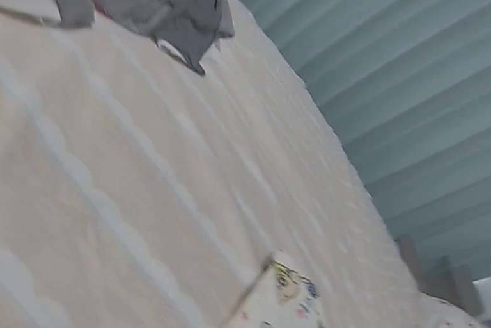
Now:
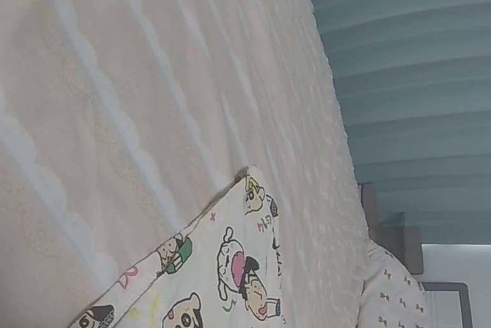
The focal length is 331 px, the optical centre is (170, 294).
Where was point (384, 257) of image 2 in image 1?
[440, 307]
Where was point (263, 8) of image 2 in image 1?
[256, 93]
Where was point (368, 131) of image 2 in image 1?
[390, 185]
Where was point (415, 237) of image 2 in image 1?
[465, 277]
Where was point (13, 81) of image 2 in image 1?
[1, 213]
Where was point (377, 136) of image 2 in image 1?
[400, 187]
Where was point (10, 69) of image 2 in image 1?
out of view
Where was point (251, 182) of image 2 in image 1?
[280, 268]
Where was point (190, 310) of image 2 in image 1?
out of view
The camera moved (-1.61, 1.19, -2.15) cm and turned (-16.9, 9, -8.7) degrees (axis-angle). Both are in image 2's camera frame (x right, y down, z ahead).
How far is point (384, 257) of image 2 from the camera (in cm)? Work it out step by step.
In image 1: (440, 307)
Lens distortion: too large to triangulate
Estimated depth ~ 112.0 cm
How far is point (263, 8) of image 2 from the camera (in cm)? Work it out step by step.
In image 1: (256, 93)
Lens distortion: too large to triangulate
Estimated depth ~ 41.5 cm
